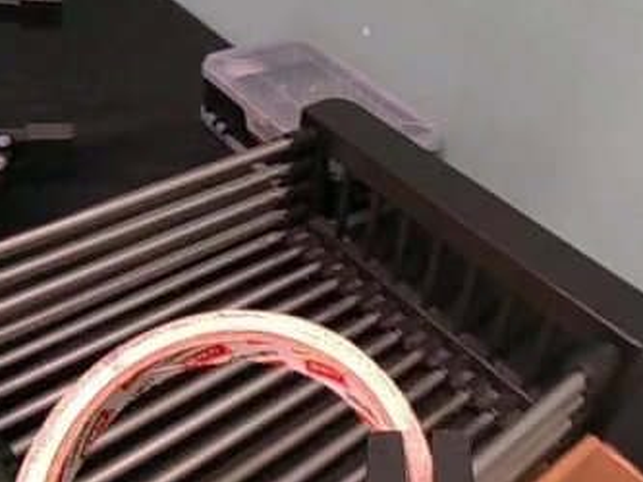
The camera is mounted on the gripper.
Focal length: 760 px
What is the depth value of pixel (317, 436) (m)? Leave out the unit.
0.345
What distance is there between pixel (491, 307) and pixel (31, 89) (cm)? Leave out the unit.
38.9
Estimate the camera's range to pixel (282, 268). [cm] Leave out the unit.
42.6
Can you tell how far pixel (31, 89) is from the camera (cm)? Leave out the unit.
57.1
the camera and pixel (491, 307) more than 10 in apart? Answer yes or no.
Yes
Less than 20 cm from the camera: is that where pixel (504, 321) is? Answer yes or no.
No
